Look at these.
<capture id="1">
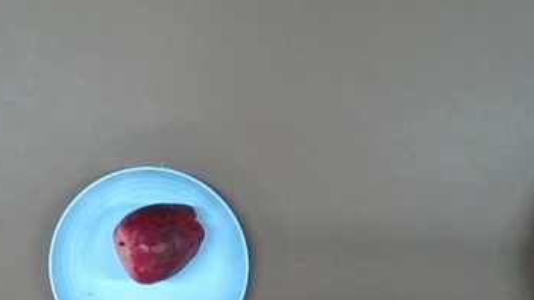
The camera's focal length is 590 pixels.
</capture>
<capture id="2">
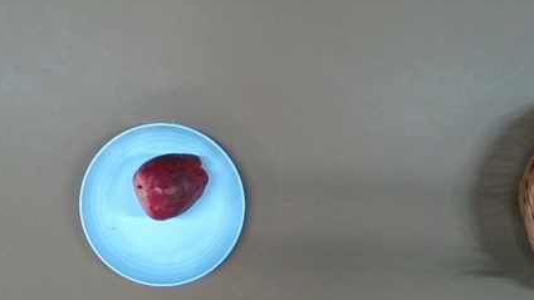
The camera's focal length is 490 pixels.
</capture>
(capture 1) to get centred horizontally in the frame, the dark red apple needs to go right.
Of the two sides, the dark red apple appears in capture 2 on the left.
